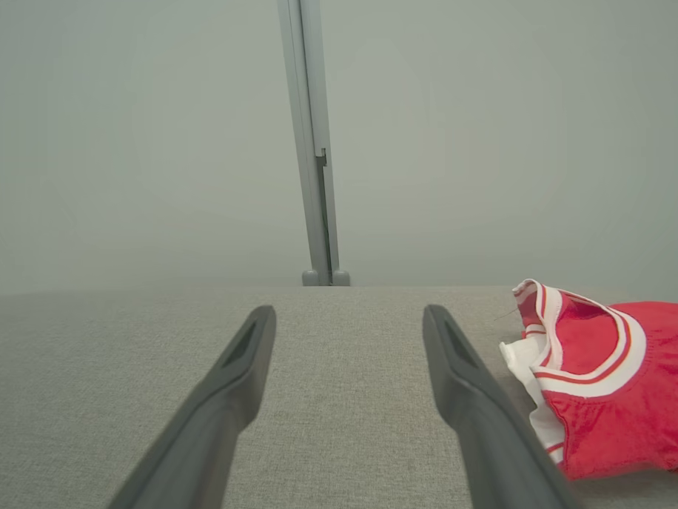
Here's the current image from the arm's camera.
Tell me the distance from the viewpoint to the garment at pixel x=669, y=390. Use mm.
222 millimetres.
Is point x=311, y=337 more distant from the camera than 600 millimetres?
No.
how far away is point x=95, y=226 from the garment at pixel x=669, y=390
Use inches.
41.4 inches.
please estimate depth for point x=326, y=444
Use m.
0.262 metres.
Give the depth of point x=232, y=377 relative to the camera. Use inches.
3.1 inches.
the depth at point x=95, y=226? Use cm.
87.9 centimetres.
